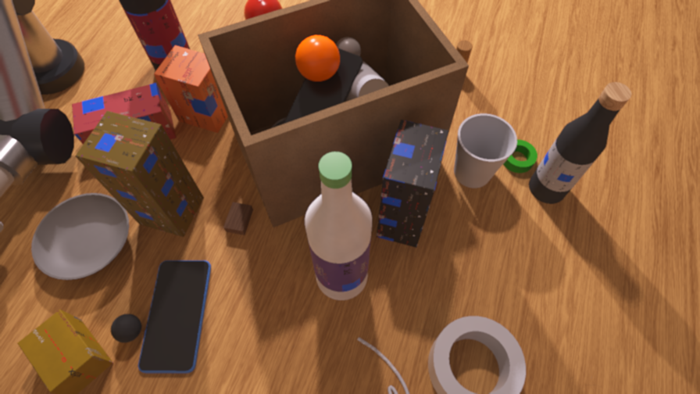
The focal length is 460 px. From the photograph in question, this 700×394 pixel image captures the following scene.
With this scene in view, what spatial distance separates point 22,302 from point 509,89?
34.12 inches

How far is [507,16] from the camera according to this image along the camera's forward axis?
952 millimetres

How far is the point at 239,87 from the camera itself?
0.715 meters

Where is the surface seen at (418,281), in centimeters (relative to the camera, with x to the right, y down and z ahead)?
(10.1, 12.5, 68.3)

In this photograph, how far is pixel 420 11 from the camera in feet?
2.101

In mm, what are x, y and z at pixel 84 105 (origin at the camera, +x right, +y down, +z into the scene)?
(-429, -147, 751)

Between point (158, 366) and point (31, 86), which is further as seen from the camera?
point (31, 86)

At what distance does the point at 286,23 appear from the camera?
65.4 cm

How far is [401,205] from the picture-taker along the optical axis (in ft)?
1.995

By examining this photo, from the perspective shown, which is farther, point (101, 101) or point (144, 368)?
point (101, 101)

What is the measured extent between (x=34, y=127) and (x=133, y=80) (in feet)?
0.751

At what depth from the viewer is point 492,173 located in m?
0.716

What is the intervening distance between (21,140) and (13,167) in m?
0.043

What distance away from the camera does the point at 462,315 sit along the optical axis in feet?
2.161

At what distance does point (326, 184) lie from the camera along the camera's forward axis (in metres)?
0.429

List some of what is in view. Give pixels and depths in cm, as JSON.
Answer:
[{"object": "bottle", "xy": [339, 231], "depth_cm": 48.9}, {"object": "bowl", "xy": [80, 236], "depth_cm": 71.6}, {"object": "cup", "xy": [483, 145], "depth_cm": 75.3}]

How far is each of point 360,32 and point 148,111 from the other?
362 mm
